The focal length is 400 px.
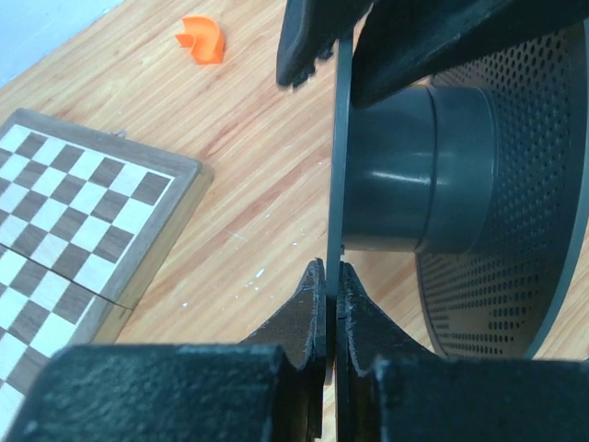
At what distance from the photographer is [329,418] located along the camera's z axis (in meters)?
0.085

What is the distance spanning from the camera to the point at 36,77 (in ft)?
1.882

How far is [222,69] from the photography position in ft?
1.547

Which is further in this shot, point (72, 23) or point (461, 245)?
point (72, 23)

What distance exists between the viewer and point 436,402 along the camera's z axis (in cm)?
3.1

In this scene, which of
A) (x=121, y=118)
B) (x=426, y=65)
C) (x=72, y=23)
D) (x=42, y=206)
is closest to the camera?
(x=426, y=65)

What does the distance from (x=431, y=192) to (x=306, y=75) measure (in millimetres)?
71

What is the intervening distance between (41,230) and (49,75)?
0.276 meters

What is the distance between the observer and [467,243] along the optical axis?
0.528ft

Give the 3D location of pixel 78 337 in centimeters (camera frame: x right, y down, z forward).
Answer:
(-17.2, 9.4, 33.5)

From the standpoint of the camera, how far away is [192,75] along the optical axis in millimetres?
482

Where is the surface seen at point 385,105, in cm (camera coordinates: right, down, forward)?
(3.7, -4.7, 15.9)

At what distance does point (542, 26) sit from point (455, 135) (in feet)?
0.230

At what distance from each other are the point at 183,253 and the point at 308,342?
1.019 ft

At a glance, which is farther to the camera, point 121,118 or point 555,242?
point 121,118

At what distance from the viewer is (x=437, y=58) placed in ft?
0.308

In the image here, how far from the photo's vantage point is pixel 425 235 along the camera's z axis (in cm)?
16.2

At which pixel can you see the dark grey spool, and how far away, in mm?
(418, 176), 153 mm
